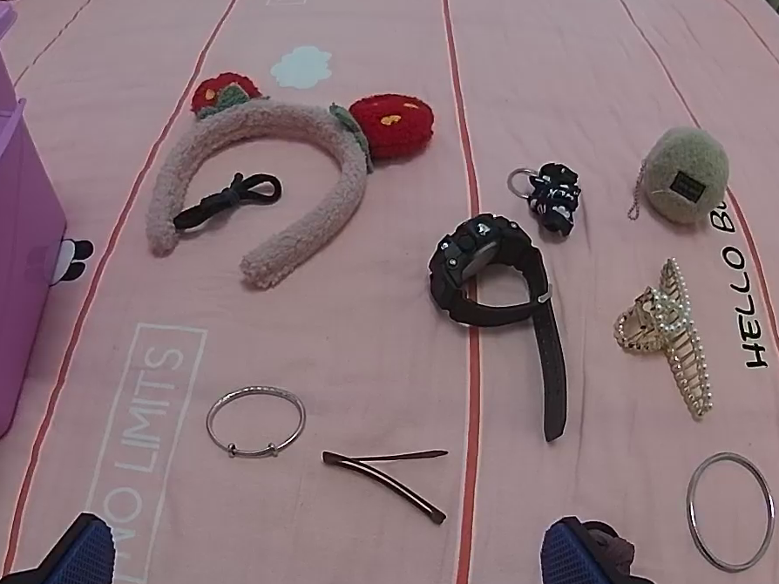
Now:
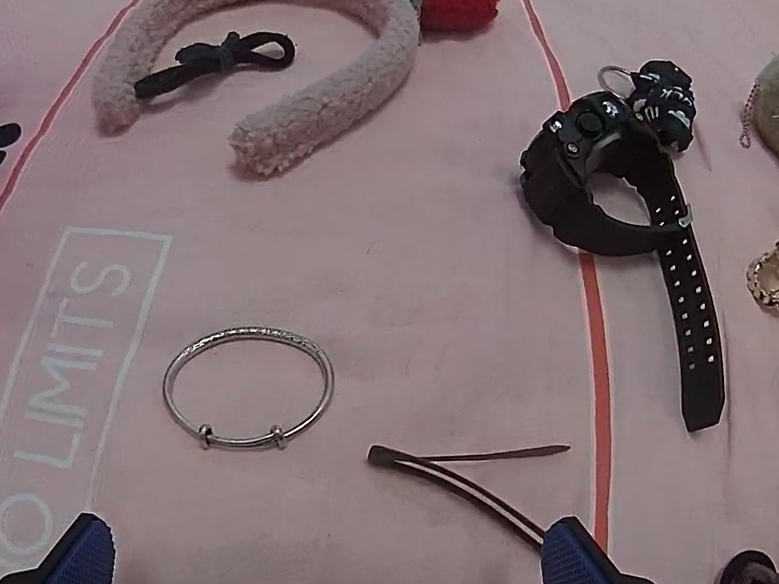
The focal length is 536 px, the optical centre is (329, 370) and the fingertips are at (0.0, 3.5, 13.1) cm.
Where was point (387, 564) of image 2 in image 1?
[334, 520]
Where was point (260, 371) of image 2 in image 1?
[263, 412]
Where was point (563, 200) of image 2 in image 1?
[452, 295]
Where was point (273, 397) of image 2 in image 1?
[270, 426]
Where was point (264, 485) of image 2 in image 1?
[264, 478]
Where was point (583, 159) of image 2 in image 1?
[461, 269]
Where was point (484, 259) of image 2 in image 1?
[400, 337]
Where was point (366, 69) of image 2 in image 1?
[325, 211]
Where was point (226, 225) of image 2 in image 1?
[239, 323]
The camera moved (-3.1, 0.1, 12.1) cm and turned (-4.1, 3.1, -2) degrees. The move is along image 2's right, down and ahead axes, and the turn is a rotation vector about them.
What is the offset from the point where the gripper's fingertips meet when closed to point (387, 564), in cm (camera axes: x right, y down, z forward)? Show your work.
In image 1: (334, 520)
Lens distortion: small
Without the rotation = (334, 520) rotated by (4.1, -3.1, 2) degrees = (301, 479)
Disparity in x = 301 - 387 = -86 px
Pixels from centre = 301 - 329 = -28 px
Depth = (focal length * move right - pixels from centre * move ahead) / disparity = (536 * (-3.1) - (-28) * 12.1) / (-86) = (-1661.6 - (-338.8)) / (-86) = -1322.8 / (-86) = 15.4 cm
Right of the camera: about 1.7 cm
Down from the camera: about 5.8 cm
From the fingertips = (right, down, depth) - fingertips = (1.7, 5.8, 15.4) - (0.0, 3.5, 13.1) = (1.7, 2.3, 2.3) cm
Between the fingers? no
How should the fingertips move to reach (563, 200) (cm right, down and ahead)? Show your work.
In image 1: (452, 295)
Lens distortion: too large to triangulate
Depth by eye: about 17.4 cm
Right of the camera: about 8.5 cm
Down from the camera: about -6.2 cm
From the fingertips = (right, down, depth) - fingertips = (8.5, -6.2, 17.4) - (0.0, 3.5, 13.1) = (8.5, -9.7, 4.3) cm
Between the fingers? no
